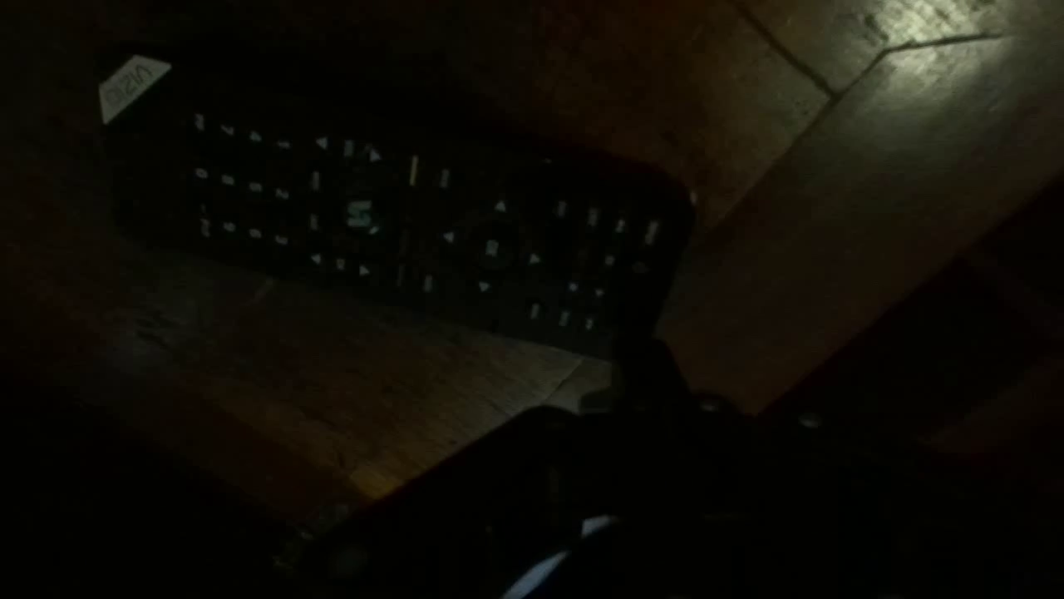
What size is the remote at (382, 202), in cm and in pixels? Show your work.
Physical size ≈ 15.9 cm
Edges: (105, 135), (674, 273)
Apparent size = √((674 - 105)² + (273 - 135)²) = 585 px
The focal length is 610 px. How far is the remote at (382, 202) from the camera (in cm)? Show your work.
Depth = focal length × physical size / apparent size = 610 × 15.9 / 585 = 16.6 cm
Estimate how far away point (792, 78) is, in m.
0.166
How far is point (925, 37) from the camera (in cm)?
15.8
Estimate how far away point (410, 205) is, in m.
0.167
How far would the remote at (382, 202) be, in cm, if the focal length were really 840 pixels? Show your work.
Depth = focal length × physical size / apparent size = 840 × 15.9 / 585 = 22.8 cm
